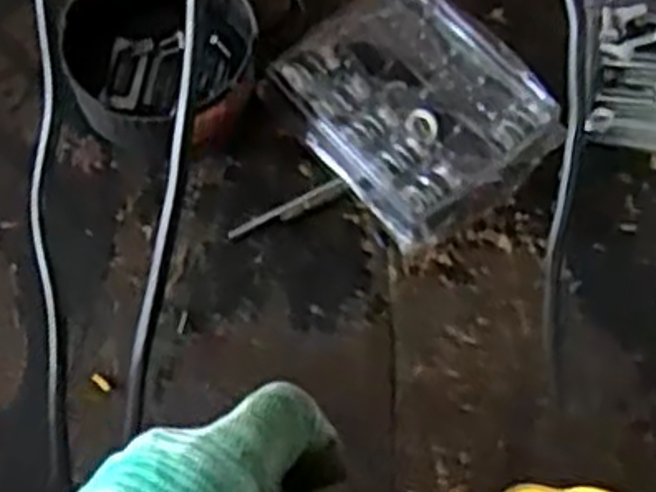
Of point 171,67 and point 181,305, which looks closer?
point 181,305

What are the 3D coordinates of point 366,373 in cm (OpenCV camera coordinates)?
(2.4, 7.6, 62.6)

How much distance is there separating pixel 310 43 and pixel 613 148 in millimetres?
216

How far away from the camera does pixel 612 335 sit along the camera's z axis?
641 millimetres

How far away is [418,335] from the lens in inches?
25.13

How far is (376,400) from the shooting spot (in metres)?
0.618

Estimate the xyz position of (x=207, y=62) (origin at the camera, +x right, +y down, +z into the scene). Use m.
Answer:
(-0.081, -0.126, 0.720)

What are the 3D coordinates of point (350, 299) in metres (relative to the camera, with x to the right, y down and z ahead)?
(0.014, 0.033, 0.650)

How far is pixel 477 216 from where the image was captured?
669mm

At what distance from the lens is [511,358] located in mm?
628

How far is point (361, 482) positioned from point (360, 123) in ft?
0.762

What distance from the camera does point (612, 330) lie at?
64.2cm

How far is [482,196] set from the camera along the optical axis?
673 mm

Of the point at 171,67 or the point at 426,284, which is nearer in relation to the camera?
the point at 426,284

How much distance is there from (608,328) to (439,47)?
0.222 meters

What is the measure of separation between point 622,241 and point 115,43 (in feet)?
1.181

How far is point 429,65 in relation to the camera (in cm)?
70.1

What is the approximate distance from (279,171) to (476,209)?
0.439 ft

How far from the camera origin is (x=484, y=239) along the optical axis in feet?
2.176

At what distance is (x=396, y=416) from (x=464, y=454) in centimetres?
4.5
